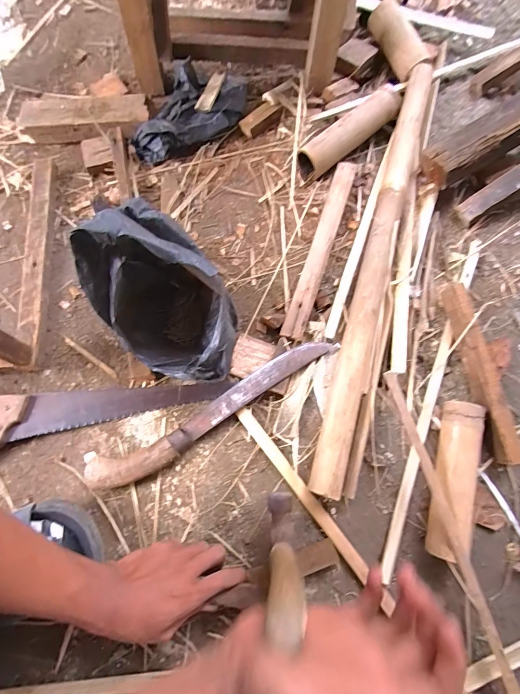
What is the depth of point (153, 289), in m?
0.392
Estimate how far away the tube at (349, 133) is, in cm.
59.7
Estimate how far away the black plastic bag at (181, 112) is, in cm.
61.1
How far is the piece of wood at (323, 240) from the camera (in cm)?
56.3
